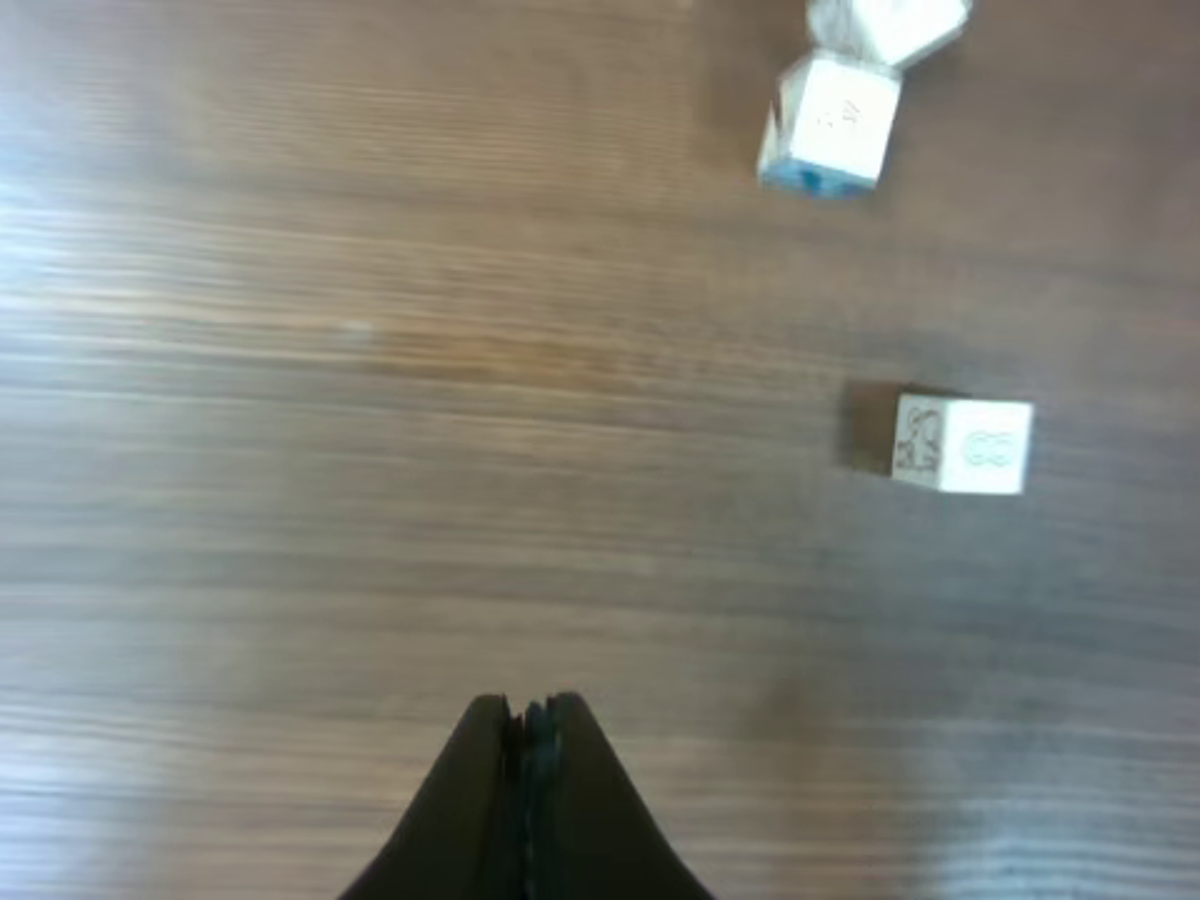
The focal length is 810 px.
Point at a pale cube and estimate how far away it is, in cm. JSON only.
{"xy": [963, 438], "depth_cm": 25.9}
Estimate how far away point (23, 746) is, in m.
0.27
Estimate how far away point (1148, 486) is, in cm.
30.3
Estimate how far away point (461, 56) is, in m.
0.26
